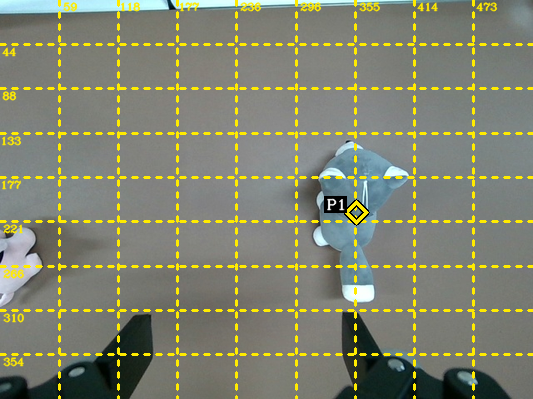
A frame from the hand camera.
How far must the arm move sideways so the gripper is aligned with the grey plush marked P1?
Right by 15.5 cm
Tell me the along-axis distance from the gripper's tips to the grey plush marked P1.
Approx. 35.1 cm
